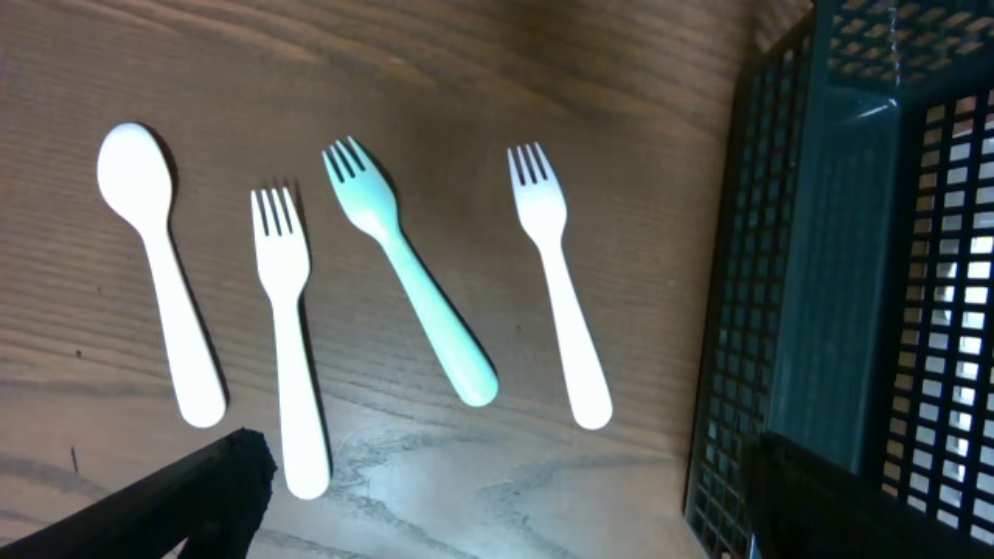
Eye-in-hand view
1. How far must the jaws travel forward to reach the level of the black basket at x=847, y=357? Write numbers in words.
seventeen centimetres
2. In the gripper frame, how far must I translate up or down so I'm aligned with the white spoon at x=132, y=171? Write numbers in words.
up one centimetre
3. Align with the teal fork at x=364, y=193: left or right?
left
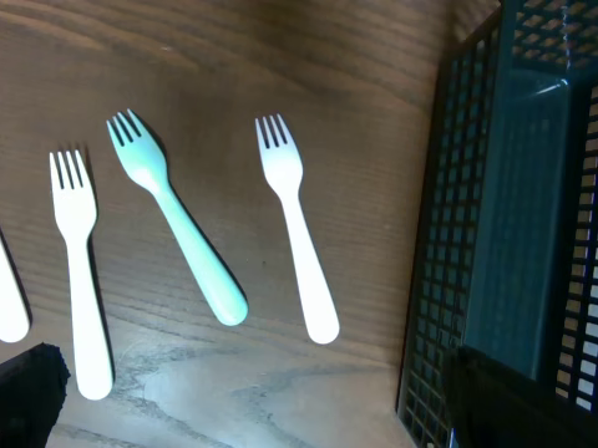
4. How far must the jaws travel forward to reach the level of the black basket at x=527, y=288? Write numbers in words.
seventeen centimetres
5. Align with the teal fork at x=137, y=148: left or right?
left
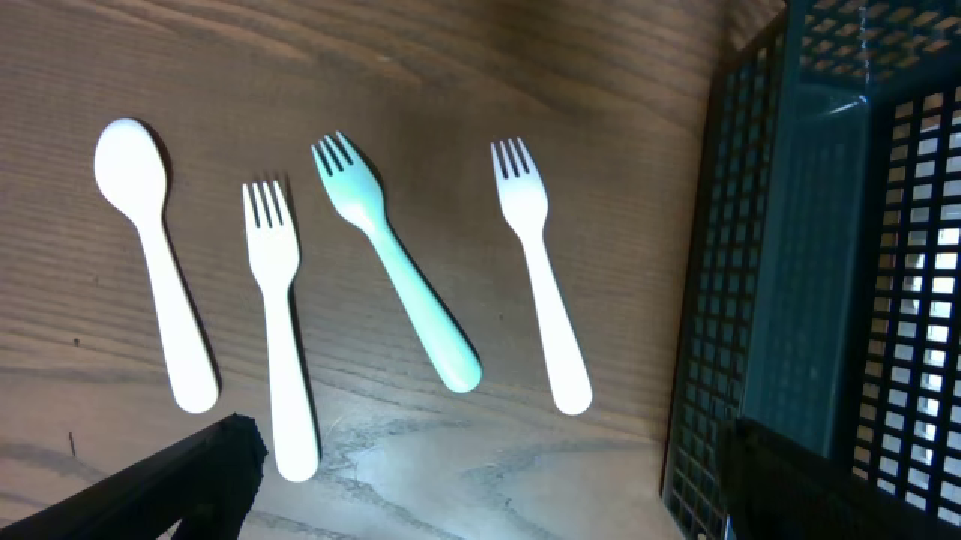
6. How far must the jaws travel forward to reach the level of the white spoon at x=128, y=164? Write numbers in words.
eighteen centimetres
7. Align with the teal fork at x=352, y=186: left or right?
left
